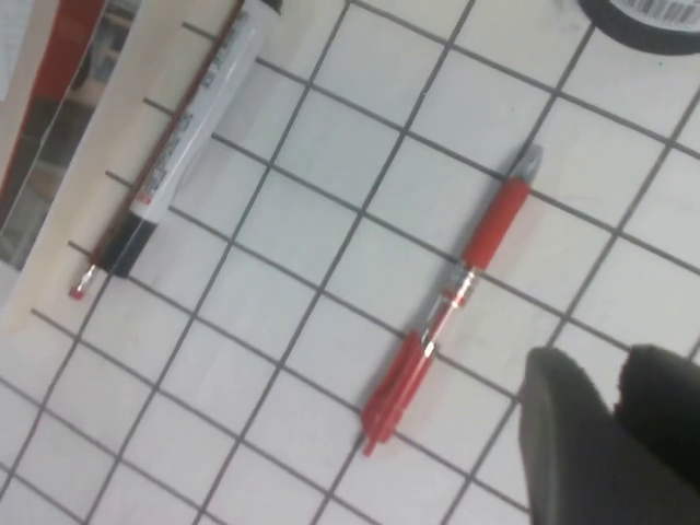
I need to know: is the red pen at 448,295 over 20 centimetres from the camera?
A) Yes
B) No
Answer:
A
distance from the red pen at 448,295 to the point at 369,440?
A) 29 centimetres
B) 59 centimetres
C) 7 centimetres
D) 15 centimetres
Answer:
C
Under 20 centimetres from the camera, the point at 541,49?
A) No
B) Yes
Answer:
A
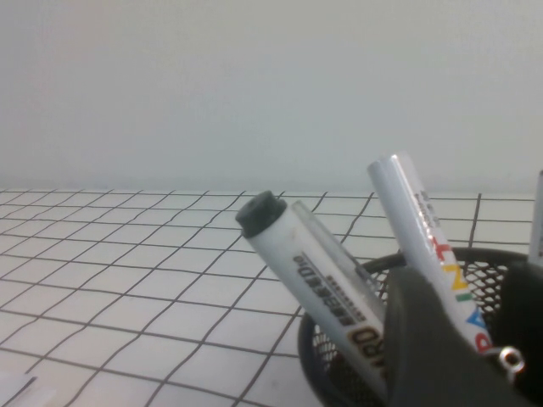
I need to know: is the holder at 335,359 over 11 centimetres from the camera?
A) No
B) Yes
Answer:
B
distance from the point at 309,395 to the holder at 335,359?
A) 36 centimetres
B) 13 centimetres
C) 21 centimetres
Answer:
B
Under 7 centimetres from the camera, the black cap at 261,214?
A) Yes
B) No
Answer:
B
